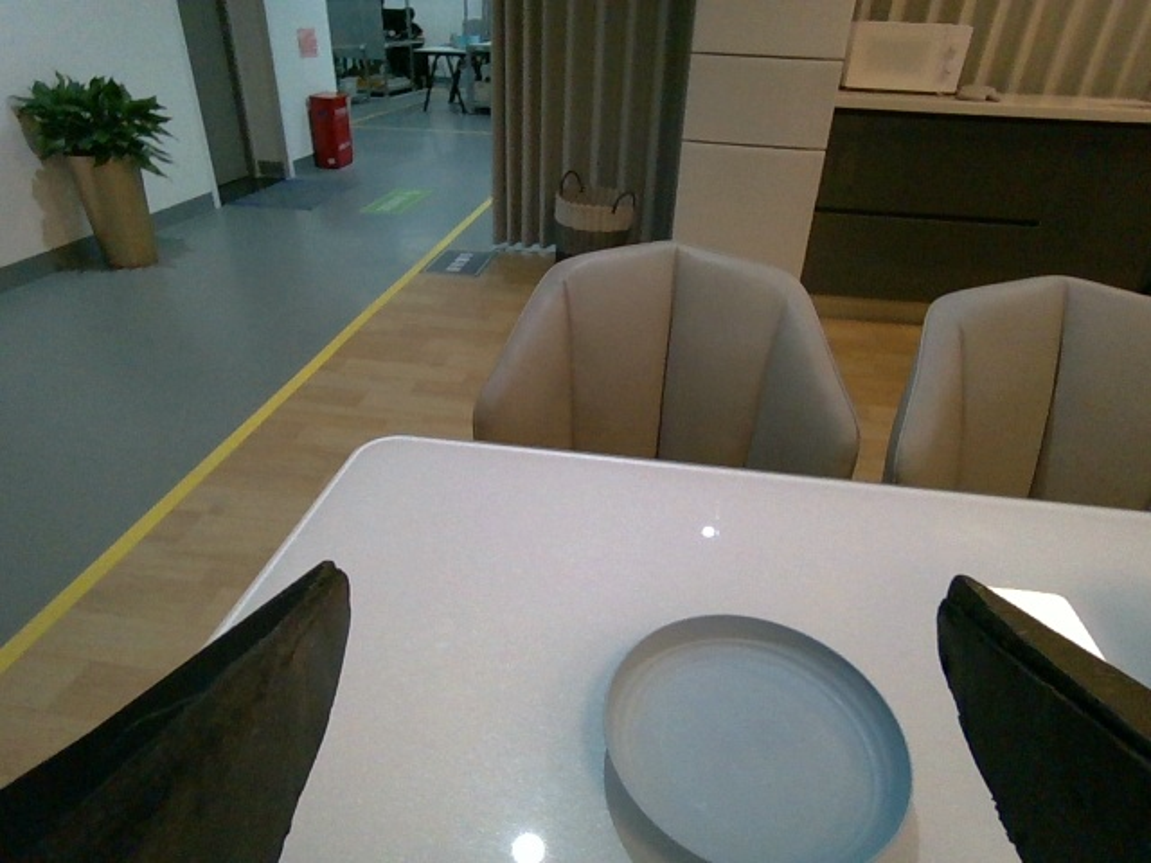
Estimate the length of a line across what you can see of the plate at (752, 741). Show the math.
Real size ≈ 19.4 cm
Edge pixels: (606, 738), (903, 738)
Size in pixels = 903 − 606 = 297 px
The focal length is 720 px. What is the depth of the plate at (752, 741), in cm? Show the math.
Depth = focal length × real size / size in pixels = 720 × 19.4 / 297 = 47.0 cm
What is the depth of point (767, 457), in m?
0.924
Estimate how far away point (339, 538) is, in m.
0.695
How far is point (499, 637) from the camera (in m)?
0.578
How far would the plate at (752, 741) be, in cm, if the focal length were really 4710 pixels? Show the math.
Depth = focal length × real size / size in pixels = 4710 × 19.4 / 297 = 307.7 cm
